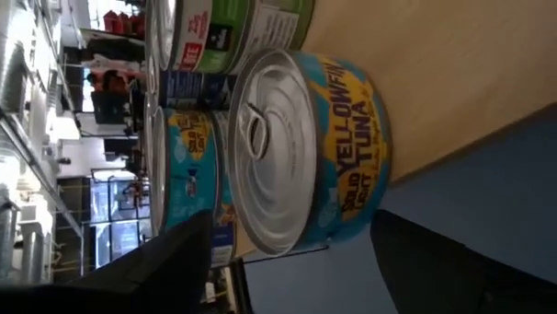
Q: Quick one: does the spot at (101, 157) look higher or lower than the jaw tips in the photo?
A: In the photo, the spot at (101, 157) appears higher than the jaw tips.
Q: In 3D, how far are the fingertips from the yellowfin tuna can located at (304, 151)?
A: Estimated at 2.5 cm.
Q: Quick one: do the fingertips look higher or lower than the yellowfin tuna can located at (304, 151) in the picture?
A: In the picture, the fingertips appear lower than the yellowfin tuna can located at (304, 151).
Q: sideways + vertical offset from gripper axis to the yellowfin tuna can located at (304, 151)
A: Go 0.3 cm to the right and 2.4 cm up.
